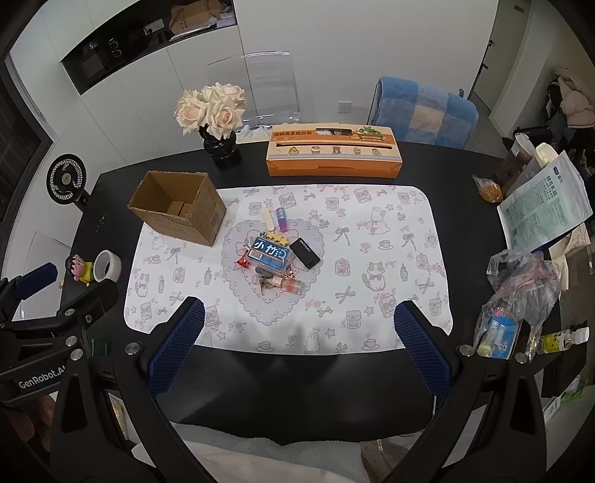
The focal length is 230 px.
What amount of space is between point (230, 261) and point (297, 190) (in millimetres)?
238

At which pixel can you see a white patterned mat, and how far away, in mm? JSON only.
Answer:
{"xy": [372, 260], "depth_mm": 476}

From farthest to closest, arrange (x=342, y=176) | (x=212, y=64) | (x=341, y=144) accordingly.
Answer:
(x=212, y=64) → (x=342, y=176) → (x=341, y=144)

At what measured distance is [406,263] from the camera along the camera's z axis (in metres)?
0.466

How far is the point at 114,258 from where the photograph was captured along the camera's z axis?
0.482 m

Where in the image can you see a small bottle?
[565,338]

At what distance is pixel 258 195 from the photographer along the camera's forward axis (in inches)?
22.26

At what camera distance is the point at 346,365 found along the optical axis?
387 mm

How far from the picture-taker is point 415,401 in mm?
333

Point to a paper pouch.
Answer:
(543, 207)

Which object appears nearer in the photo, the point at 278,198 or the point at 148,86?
the point at 278,198

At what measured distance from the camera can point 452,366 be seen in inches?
2.40

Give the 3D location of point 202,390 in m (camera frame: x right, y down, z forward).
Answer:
(-0.205, 0.330, 0.372)

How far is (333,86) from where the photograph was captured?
1143mm

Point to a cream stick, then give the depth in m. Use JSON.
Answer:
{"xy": [268, 217], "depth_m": 0.526}

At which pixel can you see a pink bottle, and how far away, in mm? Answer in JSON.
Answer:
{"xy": [292, 286], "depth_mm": 449}

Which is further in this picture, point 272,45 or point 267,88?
point 267,88

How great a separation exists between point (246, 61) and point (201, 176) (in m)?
0.948

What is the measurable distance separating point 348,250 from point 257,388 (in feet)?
1.148

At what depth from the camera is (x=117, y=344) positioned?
410 mm

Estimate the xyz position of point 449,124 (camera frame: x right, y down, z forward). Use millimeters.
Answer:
(581, -425, 662)

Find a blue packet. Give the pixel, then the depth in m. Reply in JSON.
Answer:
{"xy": [268, 256], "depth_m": 0.449}

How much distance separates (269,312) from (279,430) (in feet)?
0.857
